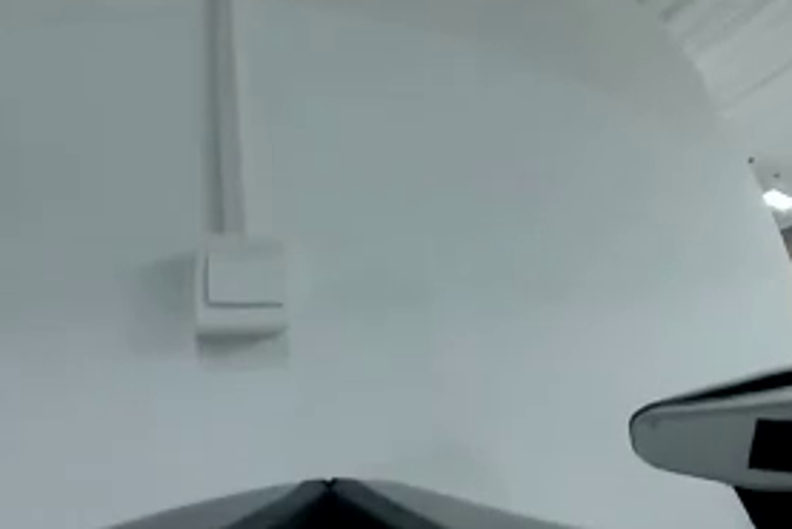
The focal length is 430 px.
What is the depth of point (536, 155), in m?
0.674
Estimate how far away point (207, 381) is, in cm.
37.0
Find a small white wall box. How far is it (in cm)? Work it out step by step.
Position in the image: (241, 278)
Endpoints: (195, 288), (287, 288)
Size in the image = 287 - 195 = 92 px
Actual size ≈ 7.8 cm
Depth = focal length · actual size / size in the image = 430 · 7.8 / 92 = 36.5 cm
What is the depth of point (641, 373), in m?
0.599
